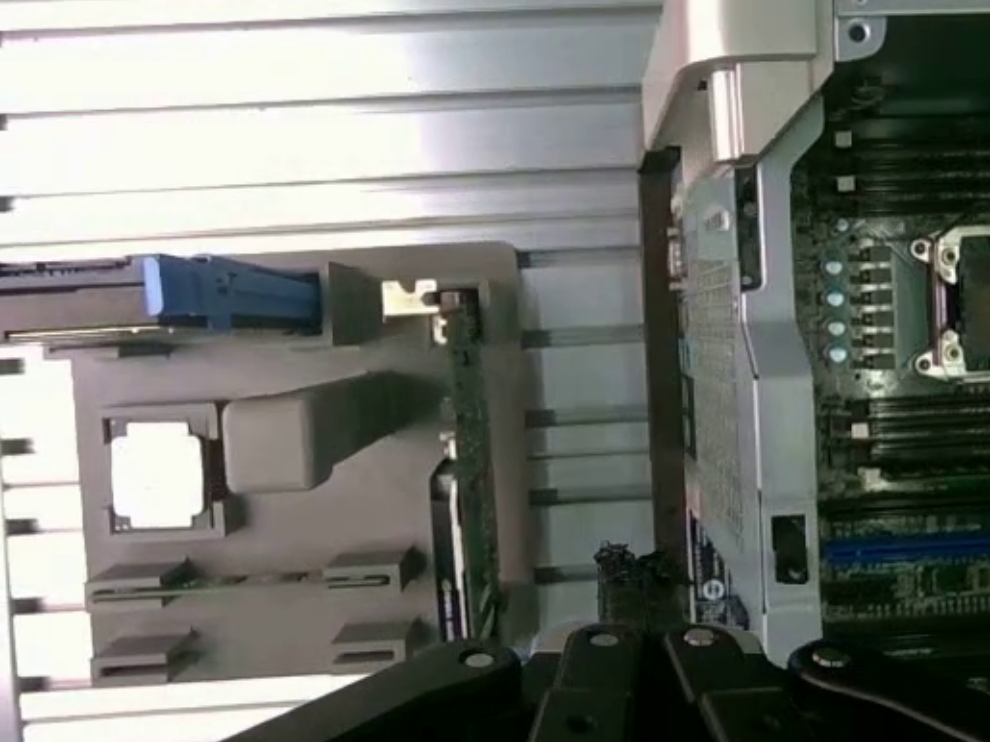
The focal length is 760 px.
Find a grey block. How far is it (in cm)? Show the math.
Location: (287, 439)
Opposite edges: (307, 388), (326, 480)
Size in the image = √((326 − 307)² + (480 − 388)²) = 94 px
True size ≈ 3.0 cm
Depth = focal length × true size ÷ size in the image = 760 × 3.0 ÷ 94 = 24.3 cm
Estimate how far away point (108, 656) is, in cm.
35.0
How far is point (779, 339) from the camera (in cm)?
22.1
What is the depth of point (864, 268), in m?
0.362
